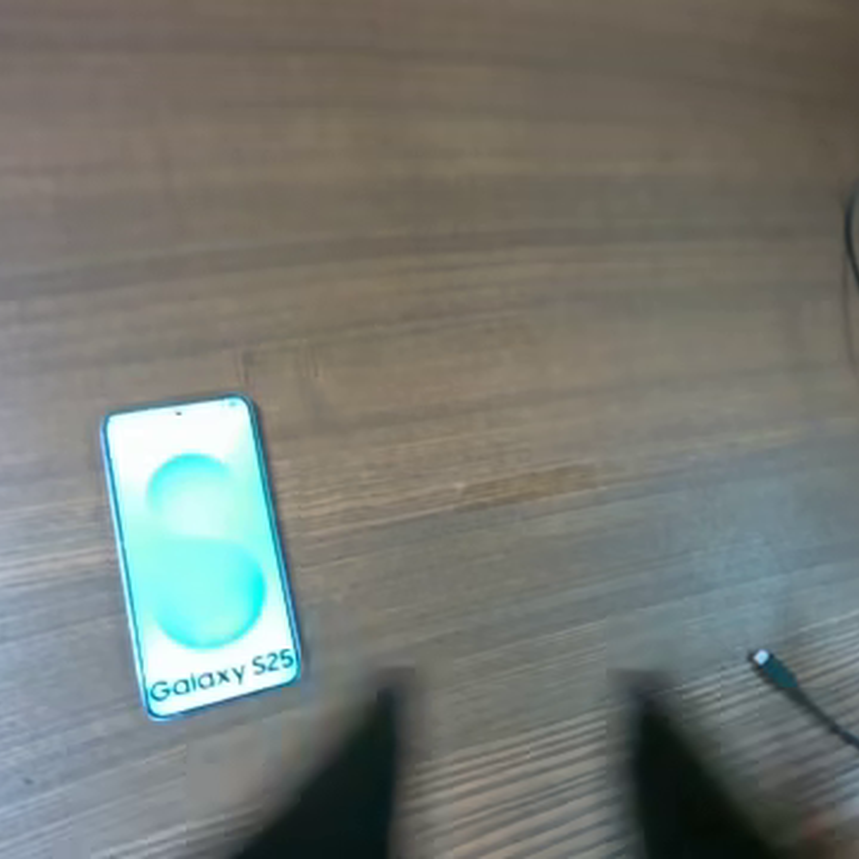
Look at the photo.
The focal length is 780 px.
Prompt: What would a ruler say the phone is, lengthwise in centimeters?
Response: ~14.4 cm

